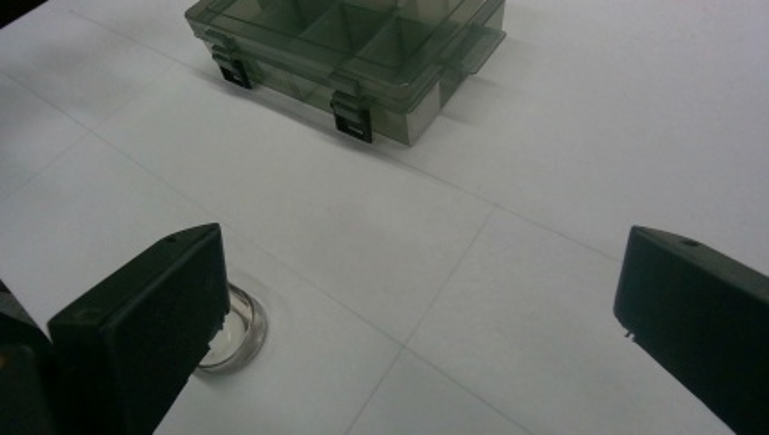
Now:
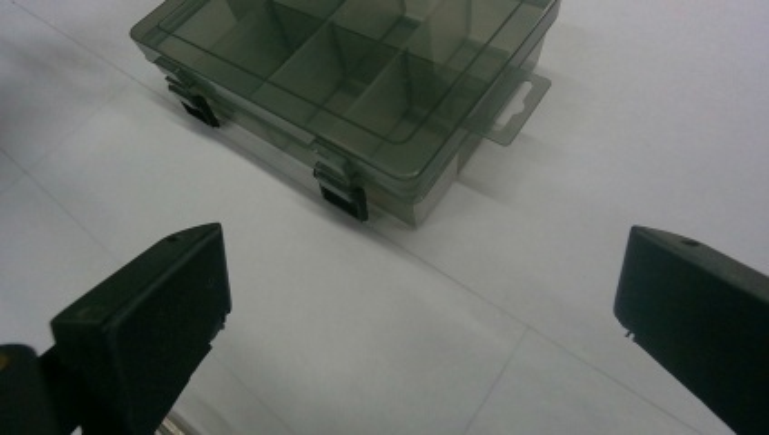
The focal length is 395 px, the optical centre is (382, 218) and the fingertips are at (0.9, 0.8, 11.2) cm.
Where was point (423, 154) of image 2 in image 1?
[412, 72]
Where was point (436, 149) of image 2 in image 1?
[421, 68]
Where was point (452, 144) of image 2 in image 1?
[433, 70]
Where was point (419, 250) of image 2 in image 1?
[412, 161]
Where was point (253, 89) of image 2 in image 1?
[286, 44]
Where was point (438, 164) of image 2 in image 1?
[423, 81]
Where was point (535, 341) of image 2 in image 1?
[501, 214]
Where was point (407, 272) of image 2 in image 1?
[403, 177]
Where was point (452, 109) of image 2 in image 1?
[433, 46]
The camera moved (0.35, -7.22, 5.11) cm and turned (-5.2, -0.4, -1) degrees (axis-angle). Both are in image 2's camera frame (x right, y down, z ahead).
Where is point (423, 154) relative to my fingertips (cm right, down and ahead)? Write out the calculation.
Match in image 1: (412, 72)
Lens distortion: small
With the camera's turn undone = (412, 72) rotated by (5.2, 0.4, 1) degrees = (419, 30)
Shift in y = 30 - 154 = -124 px
Pixels from centre = 30 - 218 = -188 px
Depth = (focal length * move down - pixels from centre * move ahead) / shift = (395 * (-7.22) - (-188) * 5.11) / (-124) = (-2851.9 - (-960.68)) / (-124) = -1891.22 / (-124) = 15.3 cm
Right of the camera = (x - centre x) * depth / focal length = (423 - 382) * 15.3 / 395 = 1.6 cm
Down from the camera = (y - centre y) * depth / focal length = (154 - 218) * 15.3 / 395 = -2.5 cm
From the fingertips = (right, down, depth) - fingertips = (1.6, -2.5, 15.3) - (0.9, 0.8, 11.2) = (0.7, -3.3, 4.1) cm
Between the fingers? no
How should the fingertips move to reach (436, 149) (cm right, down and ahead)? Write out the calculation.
Match in image 1: (421, 68)
Lens distortion: small
With the camera's turn undone = (421, 68) rotated by (5.2, 0.4, 1) degrees = (428, 26)
Shift in y = 26 - 149 = -123 px
Pixels from centre = 26 - 218 = -192 px
Depth = (focal length * move down - pixels from centre * move ahead) / shift = (395 * (-7.22) - (-192) * 5.11) / (-123) = (-2851.9 - (-981.12)) / (-123) = -1870.78 / (-123) = 15.2 cm
Right of the camera = (x - centre x) * depth / focal length = (436 - 382) * 15.2 / 395 = 2.1 cm
Down from the camera = (y - centre y) * depth / focal length = (149 - 218) * 15.2 / 395 = -2.7 cm
From the fingertips = (right, down, depth) - fingertips = (2.1, -2.7, 15.2) - (0.9, 0.8, 11.2) = (1.2, -3.5, 4.0) cm
Between the fingers? no
